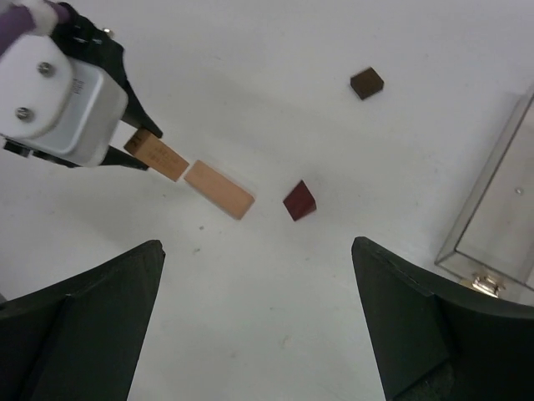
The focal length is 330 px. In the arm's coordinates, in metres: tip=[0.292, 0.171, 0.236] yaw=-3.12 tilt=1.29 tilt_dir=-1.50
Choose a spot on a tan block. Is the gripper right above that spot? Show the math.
Tan block: pixel (210, 183)
Spot straight below the gripper: (305, 302)
Error right in the image ≈ -0.104 m
Error up in the image ≈ 0.138 m
Image right, in the arm's axes = (cos(yaw), sin(yaw)) = (cos(-3.12), sin(-3.12)) = (-1.000, -0.022)
Image up, in the arm's axes = (-sin(yaw), cos(yaw)) = (0.022, -1.000)
Move = error right × image right + error up × image up = -0.104 × (-1.000, -0.022) + 0.138 × (0.022, -1.000) = (0.107, -0.136) m
New position = tip + move = (0.292, 0.171) + (0.107, -0.136) = (0.399, 0.035) m
Distance to move = √(0.107² + (-0.136)²) = 0.173 m
Lined up (within 0.02 m)? 0.173 ≥ 0.02, so no
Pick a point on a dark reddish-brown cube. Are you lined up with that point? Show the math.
Dark reddish-brown cube: pixel (299, 202)
Spot straight below the gripper: (305, 302)
Error right in the image ≈ 0.000 m
Error up in the image ≈ 0.102 m
Image right, in the arm's axes = (cos(yaw), sin(yaw)) = (cos(-3.12), sin(-3.12)) = (-1.000, -0.022)
Image up, in the arm's axes = (-sin(yaw), cos(yaw)) = (0.022, -1.000)
Move = error right × image right + error up × image up = 0.000 × (-1.000, -0.022) + 0.102 × (0.022, -1.000) = (0.002, -0.102) m
New position = tip + move = (0.292, 0.171) + (0.002, -0.102) = (0.294, 0.069) m
Distance to move = √(0.002² + (-0.102)²) = 0.102 m
Lined up (within 0.02 m)? 0.102 ≥ 0.02, so no
